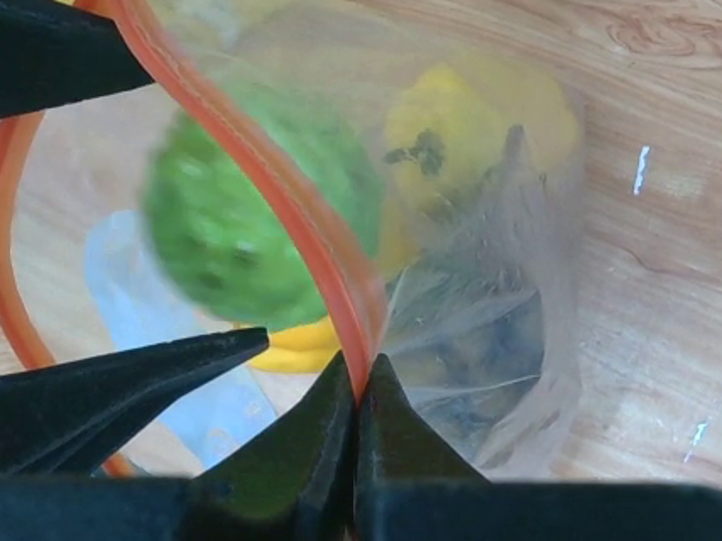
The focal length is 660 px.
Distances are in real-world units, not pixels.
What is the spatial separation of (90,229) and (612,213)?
334 millimetres

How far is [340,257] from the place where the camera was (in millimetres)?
121

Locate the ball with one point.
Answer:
(252, 220)

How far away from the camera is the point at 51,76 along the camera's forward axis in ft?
0.594

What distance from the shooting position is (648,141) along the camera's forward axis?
34.6 cm

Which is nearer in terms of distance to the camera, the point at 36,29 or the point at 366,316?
the point at 366,316

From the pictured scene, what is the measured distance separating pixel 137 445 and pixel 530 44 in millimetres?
348

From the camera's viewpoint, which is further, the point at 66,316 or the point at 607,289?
the point at 66,316

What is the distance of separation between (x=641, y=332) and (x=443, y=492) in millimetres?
346

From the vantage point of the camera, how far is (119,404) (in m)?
0.135

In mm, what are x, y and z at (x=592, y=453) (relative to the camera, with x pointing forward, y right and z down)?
(352, 127, 100)

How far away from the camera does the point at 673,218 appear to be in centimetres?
34.2

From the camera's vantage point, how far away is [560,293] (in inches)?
13.52

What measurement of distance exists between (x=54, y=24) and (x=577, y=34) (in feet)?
0.930

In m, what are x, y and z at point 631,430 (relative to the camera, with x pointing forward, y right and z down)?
(0.346, 0.146, 0.086)

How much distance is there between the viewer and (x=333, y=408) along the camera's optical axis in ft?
0.350

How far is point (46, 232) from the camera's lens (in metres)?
0.461

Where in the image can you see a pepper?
(472, 136)

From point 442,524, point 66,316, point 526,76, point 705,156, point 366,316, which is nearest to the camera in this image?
point 442,524
